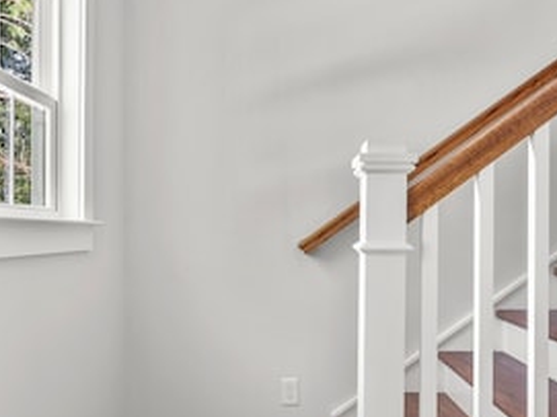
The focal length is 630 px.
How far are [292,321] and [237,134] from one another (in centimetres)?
81

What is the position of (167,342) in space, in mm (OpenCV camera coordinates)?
(-463, 559, 2593)

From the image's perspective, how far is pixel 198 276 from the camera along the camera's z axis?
102 inches

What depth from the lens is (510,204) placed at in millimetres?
2564

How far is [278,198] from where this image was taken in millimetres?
2591

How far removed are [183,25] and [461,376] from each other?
1741 millimetres

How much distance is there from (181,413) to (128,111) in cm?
127

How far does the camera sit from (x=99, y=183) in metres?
2.32

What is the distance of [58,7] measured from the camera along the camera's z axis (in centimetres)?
213

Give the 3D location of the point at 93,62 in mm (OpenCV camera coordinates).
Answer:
(-660, -518, 2249)

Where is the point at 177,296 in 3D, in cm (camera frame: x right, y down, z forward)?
(-42, 37, 260)

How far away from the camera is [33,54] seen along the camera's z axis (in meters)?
2.08

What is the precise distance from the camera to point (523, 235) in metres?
2.56

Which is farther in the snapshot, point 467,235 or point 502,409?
point 467,235

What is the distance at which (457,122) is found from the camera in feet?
8.43

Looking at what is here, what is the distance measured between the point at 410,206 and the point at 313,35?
152 centimetres

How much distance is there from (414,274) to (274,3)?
129 centimetres

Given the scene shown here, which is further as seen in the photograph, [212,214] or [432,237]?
[212,214]

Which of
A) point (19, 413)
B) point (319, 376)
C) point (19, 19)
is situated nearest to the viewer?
point (19, 413)

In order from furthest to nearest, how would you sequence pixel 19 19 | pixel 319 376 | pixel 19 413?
pixel 319 376 → pixel 19 19 → pixel 19 413

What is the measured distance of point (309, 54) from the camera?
8.53ft

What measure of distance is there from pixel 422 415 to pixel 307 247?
1.30m

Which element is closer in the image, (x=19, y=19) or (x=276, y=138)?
(x=19, y=19)
